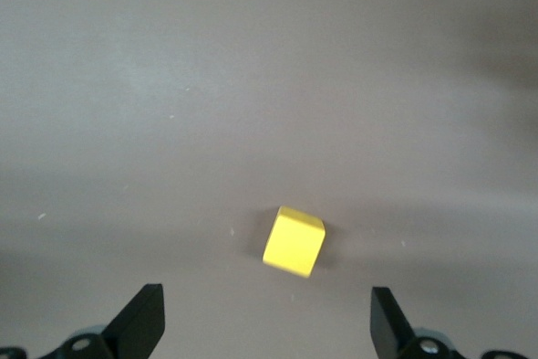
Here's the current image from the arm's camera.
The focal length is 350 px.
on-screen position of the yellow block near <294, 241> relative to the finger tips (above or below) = Above.
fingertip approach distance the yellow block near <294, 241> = 0.18 metres.
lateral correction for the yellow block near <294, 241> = Right.
